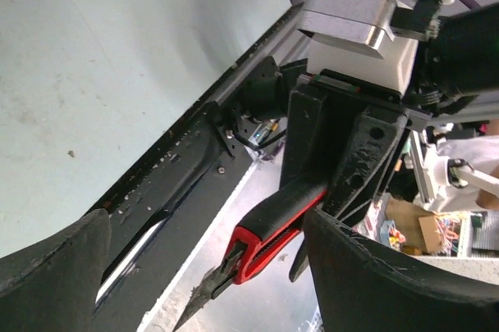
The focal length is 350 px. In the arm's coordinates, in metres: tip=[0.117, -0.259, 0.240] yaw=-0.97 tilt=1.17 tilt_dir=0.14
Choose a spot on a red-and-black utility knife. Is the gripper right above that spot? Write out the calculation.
Red-and-black utility knife: pixel (269, 227)
Where the gripper would land: (17, 206)
Offset right in the picture ≈ 0.024 m
Offset up in the picture ≈ -0.007 m
Picture right, in the arm's axes = (cos(yaw), sin(yaw)) = (cos(-0.97), sin(-0.97)) = (0.565, -0.825)
Picture up, in the arm's axes = (-sin(yaw), cos(yaw)) = (0.825, 0.565)
Move = offset right · picture right + offset up · picture up = 0.024 · (0.565, -0.825) + (-0.007) · (0.825, 0.565) = (0.008, -0.024) m
New position = tip + move = (0.117, -0.259) + (0.008, -0.024) = (0.125, -0.283) m
Length of the move = √(0.008² + (-0.024)²) = 0.025 m
Lined up (within 0.02 m)? 0.025 ≥ 0.02, so no
